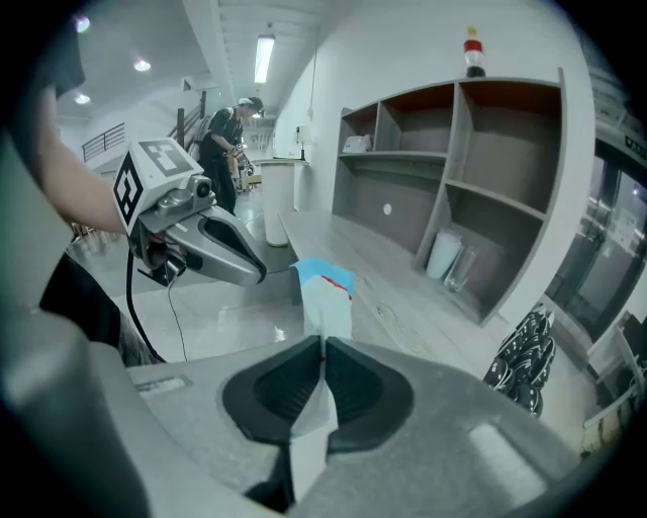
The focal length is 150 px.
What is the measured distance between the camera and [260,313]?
1.114 meters

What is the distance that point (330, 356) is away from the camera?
99mm

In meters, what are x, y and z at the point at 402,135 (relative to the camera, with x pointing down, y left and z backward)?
(-0.521, -0.321, -0.492)

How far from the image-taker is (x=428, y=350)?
22.3 cm

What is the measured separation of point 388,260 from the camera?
0.492m

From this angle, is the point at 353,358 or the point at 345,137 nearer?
the point at 353,358

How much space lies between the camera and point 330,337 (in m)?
0.105

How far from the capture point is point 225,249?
0.463 ft

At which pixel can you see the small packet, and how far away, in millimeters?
(327, 294), 122 millimeters

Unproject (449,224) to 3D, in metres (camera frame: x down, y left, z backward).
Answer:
(-0.117, -0.401, -0.410)

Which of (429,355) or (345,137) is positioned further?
(345,137)

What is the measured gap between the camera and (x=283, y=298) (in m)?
1.241

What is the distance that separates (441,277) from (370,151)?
25.26 inches

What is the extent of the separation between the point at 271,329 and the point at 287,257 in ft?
1.949

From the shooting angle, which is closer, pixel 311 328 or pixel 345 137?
pixel 311 328

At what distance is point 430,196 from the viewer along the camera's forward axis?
18.28 inches

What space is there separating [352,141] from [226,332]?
145.1cm

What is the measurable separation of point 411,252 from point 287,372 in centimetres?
61.7
